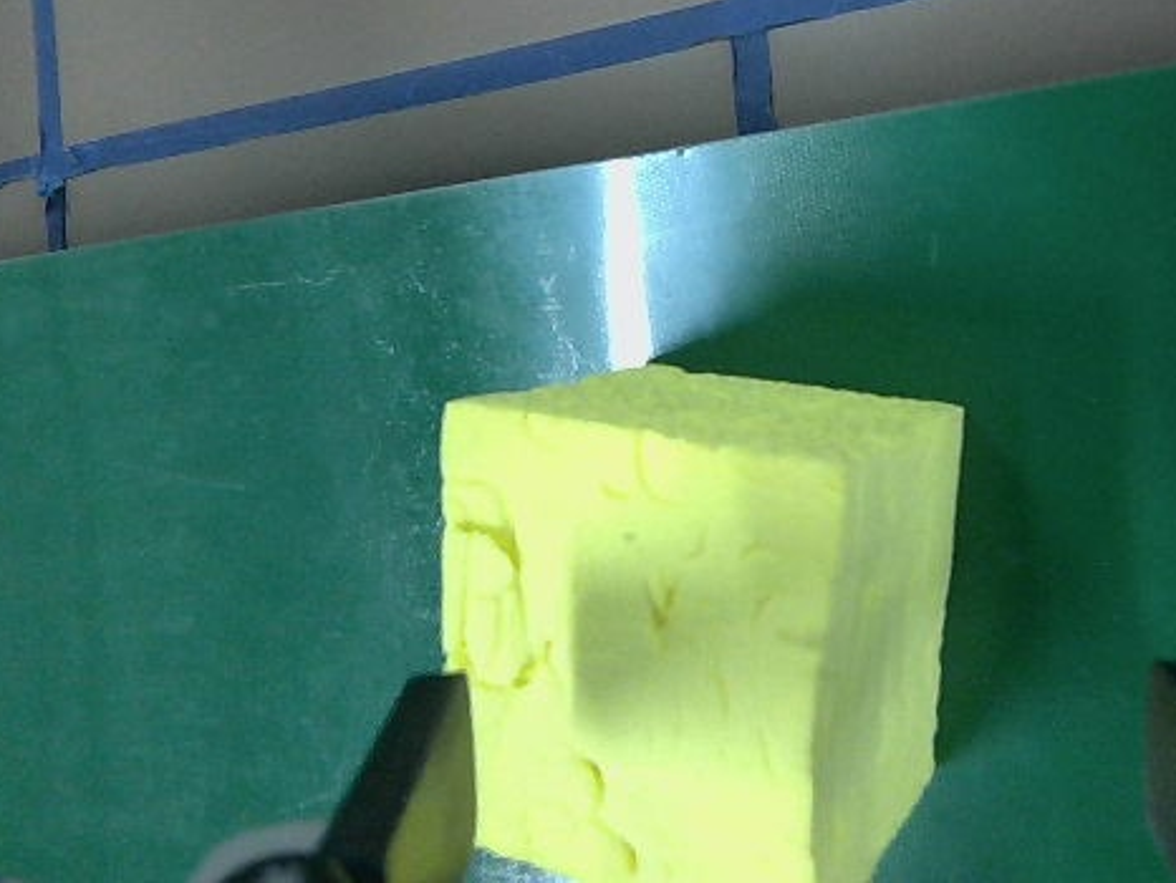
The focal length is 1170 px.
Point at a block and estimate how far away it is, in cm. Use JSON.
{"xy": [695, 566], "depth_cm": 14.8}
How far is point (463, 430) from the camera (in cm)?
16.4
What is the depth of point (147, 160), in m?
0.36
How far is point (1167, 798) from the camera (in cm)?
14.0
